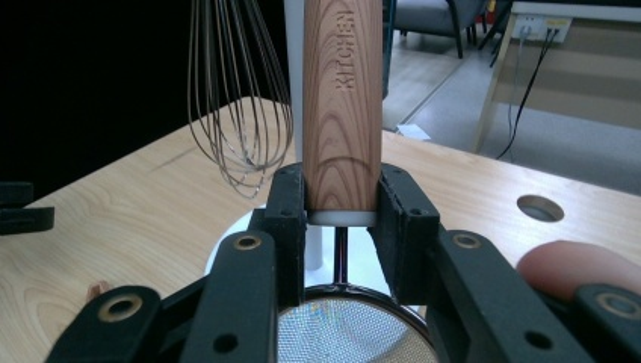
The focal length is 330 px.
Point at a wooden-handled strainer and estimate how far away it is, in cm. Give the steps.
Location: (340, 99)
Endpoints: (303, 113), (381, 113)
Size in pixels = 381 - 303 = 78 px
Real size: about 2.4 cm
Depth = focal length * real size / size in pixels = 330 * 2.4 / 78 = 10.2 cm
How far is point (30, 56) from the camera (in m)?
0.920
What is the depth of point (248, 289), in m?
0.058
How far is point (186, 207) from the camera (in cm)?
40.6
